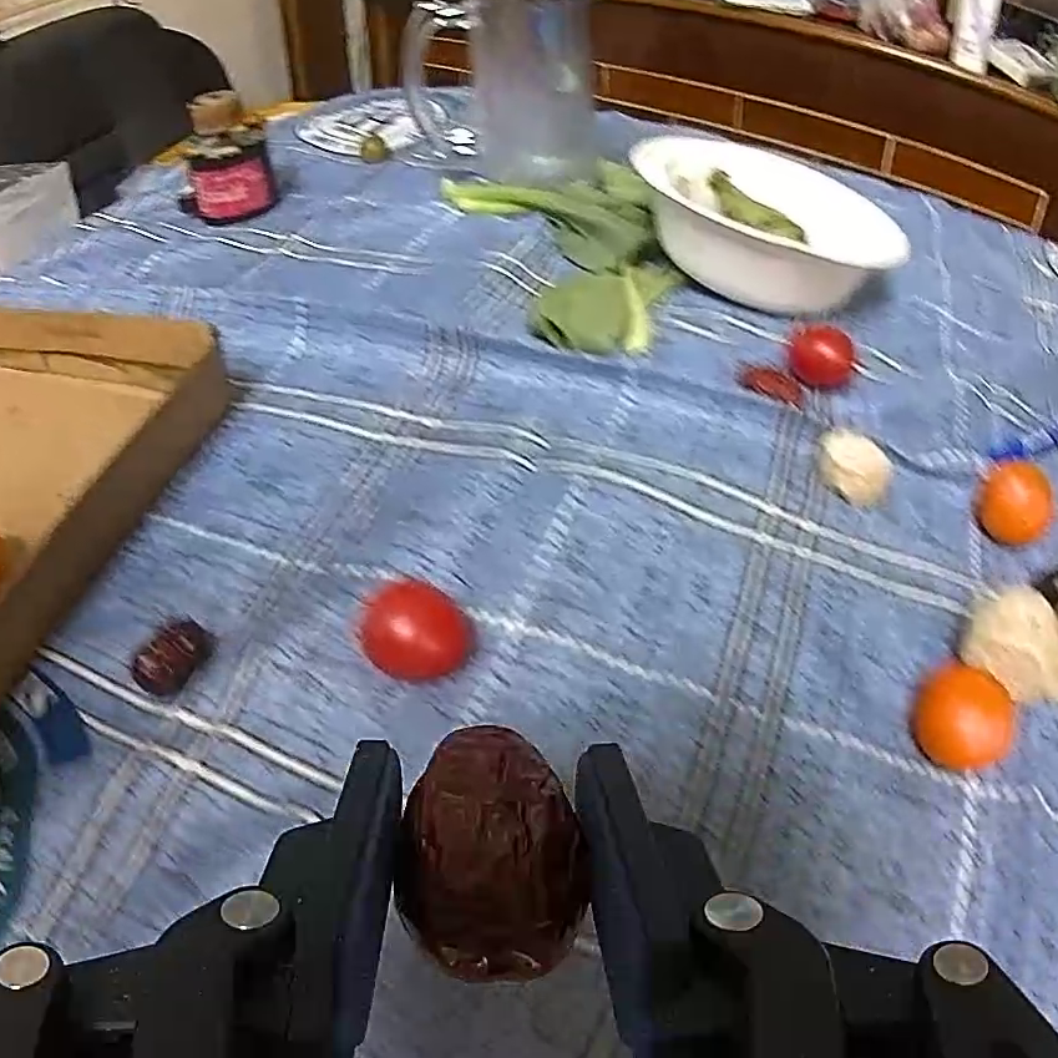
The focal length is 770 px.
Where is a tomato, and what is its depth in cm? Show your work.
Pixel: (415, 629)
Opposite edges: (364, 599), (463, 666)
Apparent size = sqrt((463 - 364)^2 + (666 - 599)^2) = 120 px
Physical size ≈ 3.5 cm
Distance from the camera = focal length * physical size / apparent size = 770 * 3.5 / 120 = 22.5 cm
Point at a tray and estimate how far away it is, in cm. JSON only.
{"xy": [82, 353], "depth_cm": 33.5}
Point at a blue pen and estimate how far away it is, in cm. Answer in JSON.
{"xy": [1052, 433], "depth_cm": 29.6}
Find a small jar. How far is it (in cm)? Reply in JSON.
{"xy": [233, 178], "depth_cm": 43.8}
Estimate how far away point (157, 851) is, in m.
0.19
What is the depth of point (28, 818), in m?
0.19
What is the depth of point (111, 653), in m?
0.24
